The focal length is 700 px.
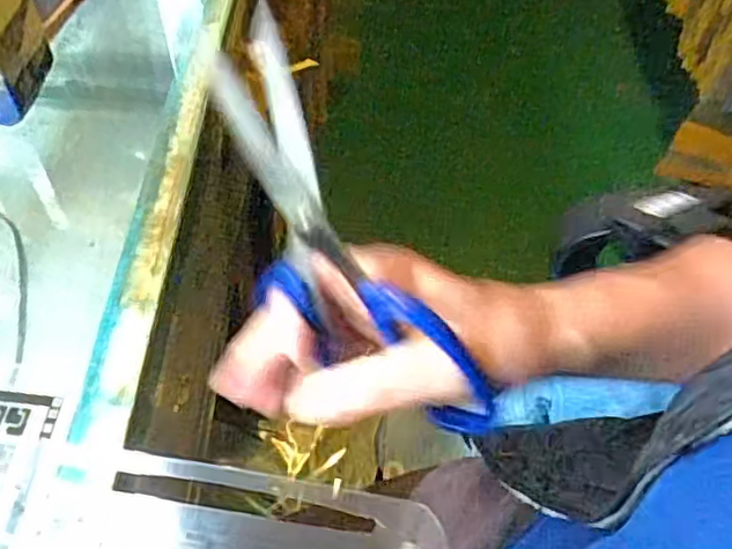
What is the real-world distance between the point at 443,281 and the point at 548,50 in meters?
1.461

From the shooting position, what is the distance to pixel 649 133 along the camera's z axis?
57.76 inches

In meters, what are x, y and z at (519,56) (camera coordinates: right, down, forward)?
(0.357, -0.512, 1.621)

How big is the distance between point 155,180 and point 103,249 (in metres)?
0.189

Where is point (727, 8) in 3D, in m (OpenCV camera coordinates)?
(0.626, -0.463, 1.214)

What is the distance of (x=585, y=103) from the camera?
148.6 centimetres

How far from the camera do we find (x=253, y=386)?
11.67 inches

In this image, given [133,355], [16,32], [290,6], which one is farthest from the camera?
[290,6]

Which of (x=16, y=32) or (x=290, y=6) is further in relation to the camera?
(x=290, y=6)

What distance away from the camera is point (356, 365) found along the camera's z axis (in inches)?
10.33

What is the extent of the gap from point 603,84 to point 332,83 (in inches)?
22.60

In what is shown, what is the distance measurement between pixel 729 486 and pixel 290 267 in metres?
0.167

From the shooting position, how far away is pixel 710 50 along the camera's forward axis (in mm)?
1264

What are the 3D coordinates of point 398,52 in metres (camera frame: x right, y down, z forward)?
(0.074, -0.518, 1.604)

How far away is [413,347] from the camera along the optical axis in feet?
0.869

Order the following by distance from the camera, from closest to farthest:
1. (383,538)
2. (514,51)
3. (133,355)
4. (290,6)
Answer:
(383,538) → (133,355) → (290,6) → (514,51)

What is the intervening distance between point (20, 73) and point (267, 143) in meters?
0.193

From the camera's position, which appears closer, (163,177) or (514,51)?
(163,177)

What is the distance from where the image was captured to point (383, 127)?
1.542 meters

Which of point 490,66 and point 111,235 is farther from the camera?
point 490,66

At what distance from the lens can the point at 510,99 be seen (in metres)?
1.592

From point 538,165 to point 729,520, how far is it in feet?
4.700

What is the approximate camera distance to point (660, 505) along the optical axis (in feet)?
0.796
